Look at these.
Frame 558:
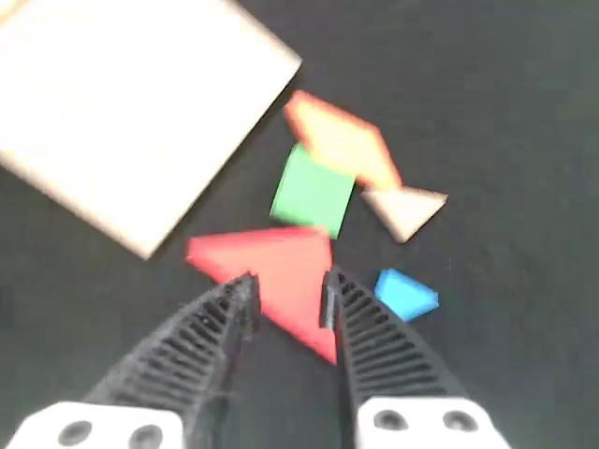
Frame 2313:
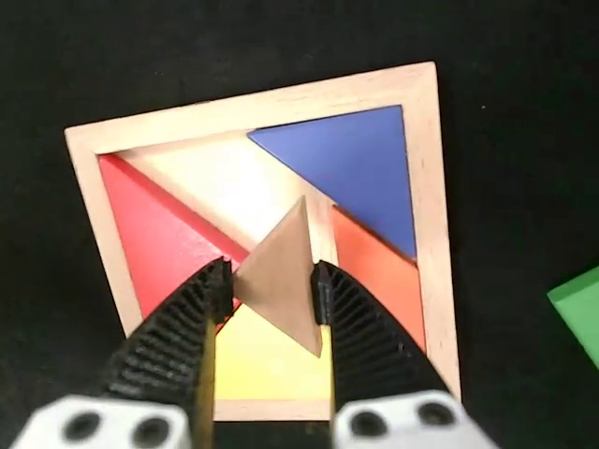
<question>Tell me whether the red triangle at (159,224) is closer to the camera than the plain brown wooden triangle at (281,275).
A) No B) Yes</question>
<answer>A)</answer>
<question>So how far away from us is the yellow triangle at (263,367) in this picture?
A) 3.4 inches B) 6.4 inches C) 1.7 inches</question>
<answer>B)</answer>
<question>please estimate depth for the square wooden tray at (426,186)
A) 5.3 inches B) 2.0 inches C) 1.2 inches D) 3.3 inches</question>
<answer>A)</answer>
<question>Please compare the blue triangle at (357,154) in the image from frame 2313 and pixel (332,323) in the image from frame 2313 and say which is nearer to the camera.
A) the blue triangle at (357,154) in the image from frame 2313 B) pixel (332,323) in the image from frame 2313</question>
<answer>B)</answer>
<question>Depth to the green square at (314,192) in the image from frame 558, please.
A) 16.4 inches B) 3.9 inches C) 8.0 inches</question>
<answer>C)</answer>
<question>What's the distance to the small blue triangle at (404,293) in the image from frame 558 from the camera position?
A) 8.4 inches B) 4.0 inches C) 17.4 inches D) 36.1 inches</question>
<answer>A)</answer>
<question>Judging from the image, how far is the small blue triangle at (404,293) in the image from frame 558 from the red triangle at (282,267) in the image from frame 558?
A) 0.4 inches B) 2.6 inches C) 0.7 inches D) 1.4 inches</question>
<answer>B)</answer>
